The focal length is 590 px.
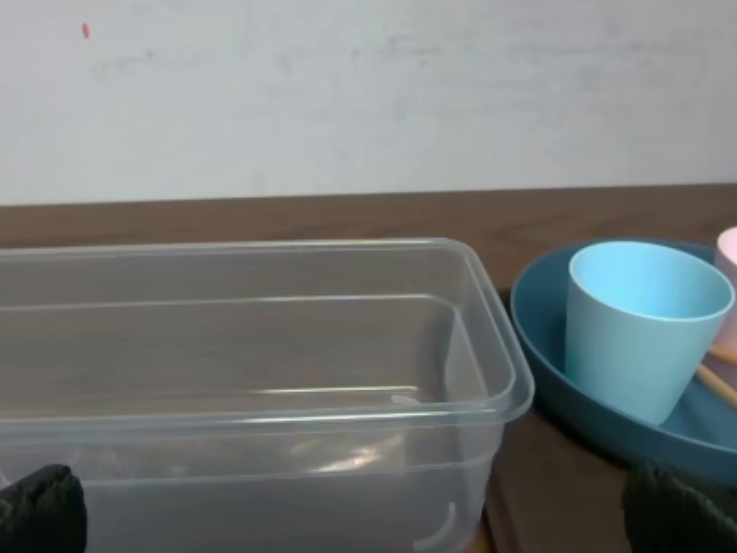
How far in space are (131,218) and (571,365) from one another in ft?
1.413

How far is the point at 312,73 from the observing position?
54.9 centimetres

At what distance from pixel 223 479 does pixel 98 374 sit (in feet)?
0.528

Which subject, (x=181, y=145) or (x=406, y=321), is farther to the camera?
(x=181, y=145)

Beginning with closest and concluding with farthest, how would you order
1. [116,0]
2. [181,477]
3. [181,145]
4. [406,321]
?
1. [181,477]
2. [406,321]
3. [116,0]
4. [181,145]

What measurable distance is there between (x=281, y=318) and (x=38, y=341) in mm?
139

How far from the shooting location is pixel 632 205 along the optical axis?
0.586 m

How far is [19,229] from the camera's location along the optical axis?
54.6 centimetres

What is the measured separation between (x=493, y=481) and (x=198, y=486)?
14.8 cm

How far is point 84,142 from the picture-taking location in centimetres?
56.7

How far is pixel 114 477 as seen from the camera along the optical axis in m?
0.216

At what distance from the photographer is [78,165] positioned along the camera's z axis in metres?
0.578

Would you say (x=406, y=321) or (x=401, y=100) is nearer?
(x=406, y=321)

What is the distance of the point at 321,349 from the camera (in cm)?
34.1

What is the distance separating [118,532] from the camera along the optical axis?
0.234 meters

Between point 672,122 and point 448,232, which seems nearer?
point 448,232

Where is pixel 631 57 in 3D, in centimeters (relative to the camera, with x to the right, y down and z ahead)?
(24.7, -20.7, 56.3)

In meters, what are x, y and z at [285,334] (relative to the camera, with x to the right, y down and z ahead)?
(-0.048, 0.033, 0.336)

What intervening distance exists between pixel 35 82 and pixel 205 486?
1.570ft

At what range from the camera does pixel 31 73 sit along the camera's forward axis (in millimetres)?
534

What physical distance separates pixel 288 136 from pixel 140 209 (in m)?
0.165

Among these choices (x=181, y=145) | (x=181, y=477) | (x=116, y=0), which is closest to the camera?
(x=181, y=477)

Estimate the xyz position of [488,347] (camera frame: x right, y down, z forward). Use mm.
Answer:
(51, 30, 255)
